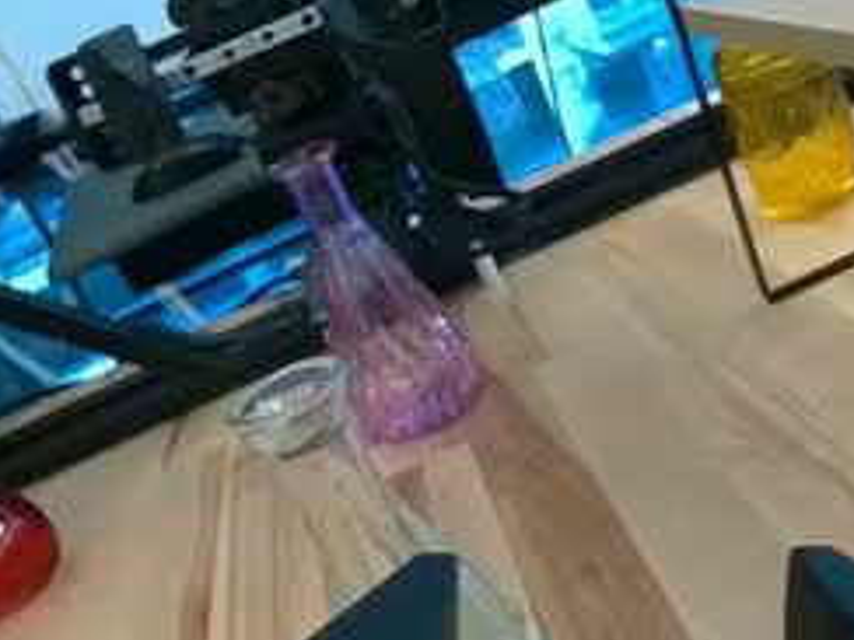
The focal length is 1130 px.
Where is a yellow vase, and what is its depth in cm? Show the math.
Pixel: (789, 110)
Endpoints: (736, 143), (848, 105)
Size in the image = sqrt((848 - 736)**2 + (143 - 105)**2) = 118 px
Real size ~ 6.1 cm
Depth = focal length * real size / size in the image = 1130 * 6.1 / 118 = 58.4 cm
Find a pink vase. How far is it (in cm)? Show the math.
Pixel: (393, 330)
Endpoints: (297, 151), (437, 429)
Size in the image = sqrt((437 - 297)**2 + (429 - 151)**2) = 311 px
Real size ~ 15.3 cm
Depth = focal length * real size / size in the image = 1130 * 15.3 / 311 = 55.6 cm
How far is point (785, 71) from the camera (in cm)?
58.7
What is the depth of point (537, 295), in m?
0.67
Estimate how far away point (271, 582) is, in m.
0.50
